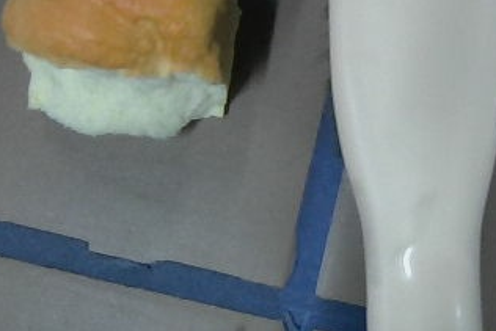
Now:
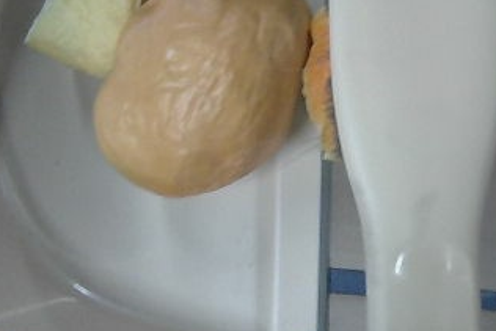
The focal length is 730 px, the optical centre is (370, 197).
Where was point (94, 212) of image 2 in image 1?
out of view
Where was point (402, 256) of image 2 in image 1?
moved
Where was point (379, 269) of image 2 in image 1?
moved
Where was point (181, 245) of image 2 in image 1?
out of view
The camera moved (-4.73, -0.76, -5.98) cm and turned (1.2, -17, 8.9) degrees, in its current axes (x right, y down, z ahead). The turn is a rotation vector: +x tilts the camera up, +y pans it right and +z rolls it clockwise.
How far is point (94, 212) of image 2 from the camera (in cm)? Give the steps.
Match in image 1: out of view, so can't triangulate
Depth ≈ 31.3 cm
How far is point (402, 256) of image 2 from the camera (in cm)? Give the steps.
Match in image 1: it moved, so can't triangulate
Depth ≈ 15.0 cm
